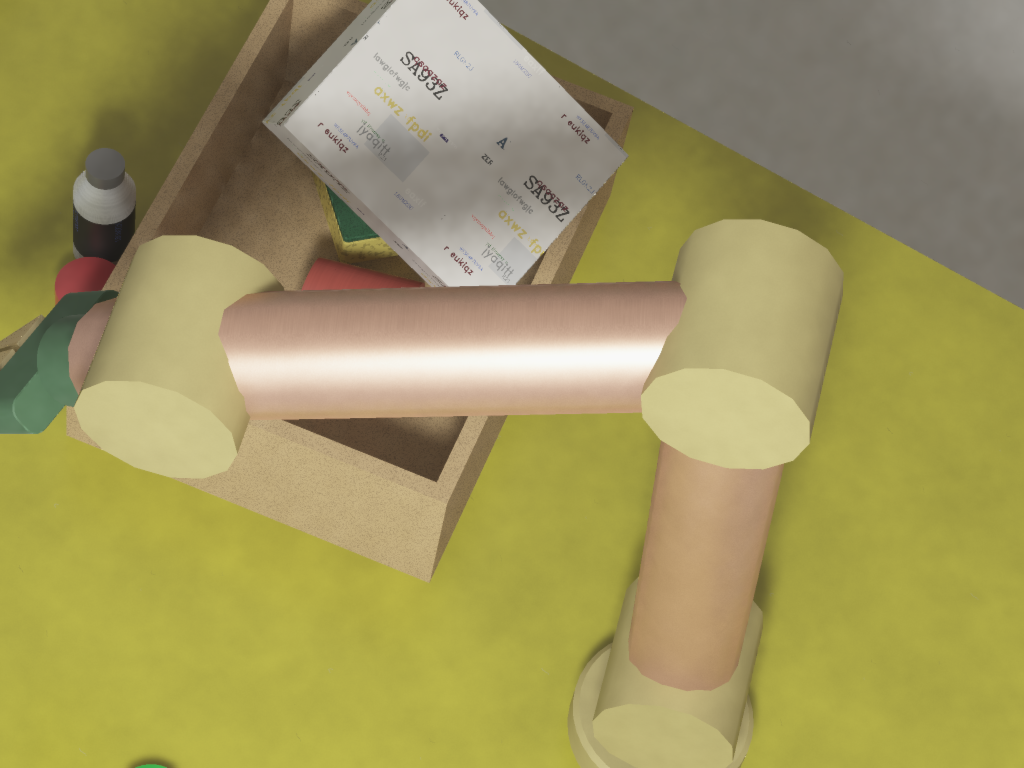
**Question:** Is the bottle @ (103,207) further back in the scene than the spot at (790,172)?
**Answer:** No.

**Question:** What depth does the camera see the spot at (349,423) at?
**Answer:** Roughly 7.5 ft.

**Question:** The box @ (446,139) — depth?
**Answer:** Roughly 7.3 ft.

**Question:** Using depth, how far is the spot at (349,423) from the bottle @ (103,207)?
**Answer:** Roughly 0.8 ft.

**Question:** Give the depth of the spot at (709,696) relative to the camera.
**Answer:** Roughly 6.7 ft.

**Question:** How far off is the spot at (759,451) from whoever took this picture?
**Answer:** Roughly 5.7 ft.

**Question:** Of the spot at (748,670) and the spot at (207,413), is the latter farther from the camera?
**Answer:** No.

